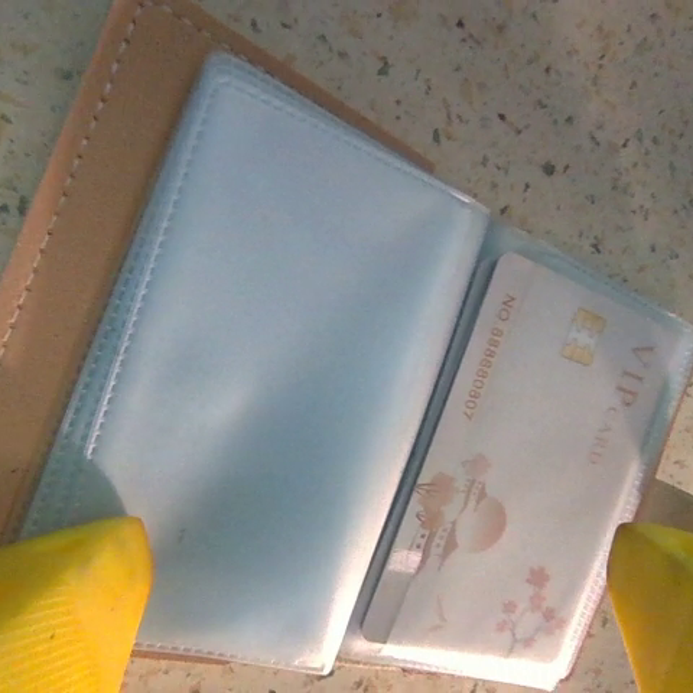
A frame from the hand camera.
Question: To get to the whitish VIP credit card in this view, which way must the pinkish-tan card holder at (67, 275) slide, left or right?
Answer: Right.

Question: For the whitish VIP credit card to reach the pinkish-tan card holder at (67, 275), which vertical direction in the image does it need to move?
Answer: Up.

